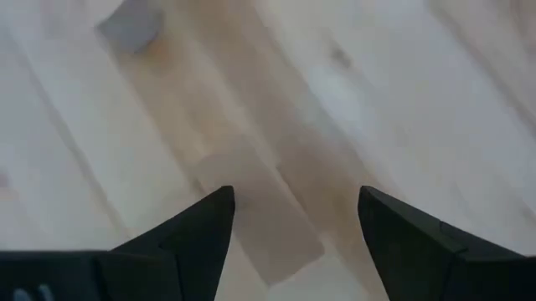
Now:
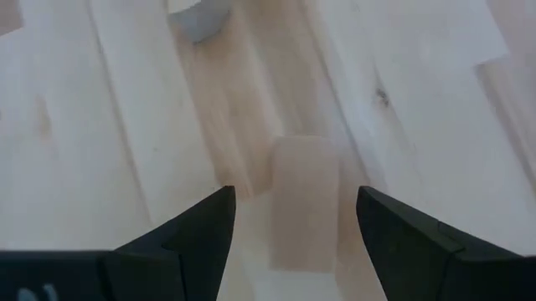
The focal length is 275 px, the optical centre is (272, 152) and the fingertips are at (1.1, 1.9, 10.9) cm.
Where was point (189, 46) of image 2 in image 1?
[128, 56]
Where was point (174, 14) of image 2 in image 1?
[99, 26]
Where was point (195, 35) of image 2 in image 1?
[130, 45]
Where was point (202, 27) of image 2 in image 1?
[134, 33]
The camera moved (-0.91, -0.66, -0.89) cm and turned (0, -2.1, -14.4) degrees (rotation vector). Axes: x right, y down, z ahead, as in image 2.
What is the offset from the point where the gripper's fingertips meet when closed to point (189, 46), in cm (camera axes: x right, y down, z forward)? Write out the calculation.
In image 1: (128, 56)
Lens distortion: small
Without the rotation = (128, 56) rotated by (0, 2.1, 14.4) degrees = (168, 27)
Disparity in x = 168 - 189 = -21 px
Pixels from centre = 168 - 272 = -104 px
Depth = (focal length * move right - pixels from centre * move ahead) / disparity = (275 * (-0.91) - (-104) * (-0.89)) / (-21) = (-250.25 - 92.56) / (-21) = -342.81 / (-21) = 16.3 cm
Right of the camera = (x - centre x) * depth / focal length = (189 - 272) * 16.3 / 275 = -4.9 cm
Down from the camera = (y - centre y) * depth / focal length = (46 - 152) * 16.3 / 275 = -6.3 cm
From the fingertips = (right, down, depth) - fingertips = (-4.9, -6.3, 16.3) - (1.1, 1.9, 10.9) = (-6.0, -8.2, 5.4) cm
If I closed now, would that point be between the fingertips? no
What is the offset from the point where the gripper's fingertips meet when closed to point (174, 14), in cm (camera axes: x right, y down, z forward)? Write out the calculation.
In image 1: (99, 26)
Lens distortion: small
Without the rotation = (99, 26) rotated by (0, 2.1, 14.4) degrees = (148, -9)
Disparity in x = 148 - 174 = -26 px
Pixels from centre = 148 - 272 = -124 px
Depth = (focal length * move right - pixels from centre * move ahead) / disparity = (275 * (-0.91) - (-124) * (-0.89)) / (-26) = (-250.25 - 110.36) / (-26) = -360.61 / (-26) = 13.9 cm
Right of the camera = (x - centre x) * depth / focal length = (174 - 272) * 13.9 / 275 = -5.0 cm
Down from the camera = (y - centre y) * depth / focal length = (14 - 152) * 13.9 / 275 = -7.0 cm
From the fingertips = (right, down, depth) - fingertips = (-5.0, -7.0, 13.9) - (1.1, 1.9, 10.9) = (-6.1, -8.9, 3.0) cm
If I closed now, would that point be between the fingertips? no
